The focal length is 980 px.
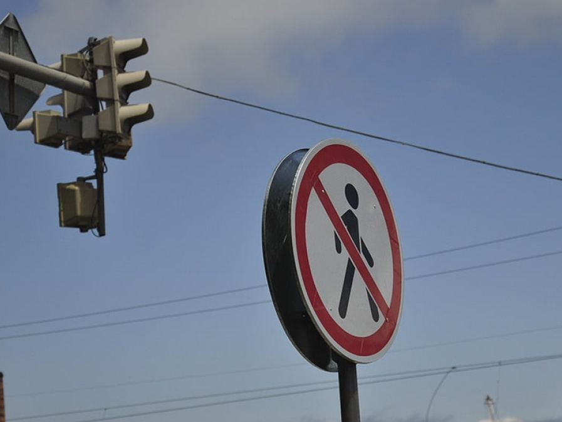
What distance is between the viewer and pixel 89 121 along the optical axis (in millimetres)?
6457

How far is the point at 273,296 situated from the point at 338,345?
302 millimetres

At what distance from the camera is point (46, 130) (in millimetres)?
6378

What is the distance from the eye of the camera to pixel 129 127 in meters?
6.53

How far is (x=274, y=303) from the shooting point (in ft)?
11.5

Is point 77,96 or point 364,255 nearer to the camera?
point 364,255

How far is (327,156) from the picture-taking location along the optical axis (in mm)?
3699

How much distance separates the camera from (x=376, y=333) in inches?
142

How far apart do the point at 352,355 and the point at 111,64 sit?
3642 millimetres

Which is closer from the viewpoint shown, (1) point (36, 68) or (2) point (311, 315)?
(2) point (311, 315)

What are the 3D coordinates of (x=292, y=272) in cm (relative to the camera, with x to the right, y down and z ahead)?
(4, 22, 352)

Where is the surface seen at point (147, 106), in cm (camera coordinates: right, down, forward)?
(-87, -68, 641)

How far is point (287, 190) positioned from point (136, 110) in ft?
10.1

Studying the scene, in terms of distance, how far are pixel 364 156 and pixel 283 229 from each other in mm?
604

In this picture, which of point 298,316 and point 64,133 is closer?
point 298,316

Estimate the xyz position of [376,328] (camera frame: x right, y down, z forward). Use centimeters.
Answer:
(35, 43, 362)

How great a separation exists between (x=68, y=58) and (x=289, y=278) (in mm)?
3562

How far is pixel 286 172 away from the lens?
3617 mm

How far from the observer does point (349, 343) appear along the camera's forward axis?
3447 millimetres

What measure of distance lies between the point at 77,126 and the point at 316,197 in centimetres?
333

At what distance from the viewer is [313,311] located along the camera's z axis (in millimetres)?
3287
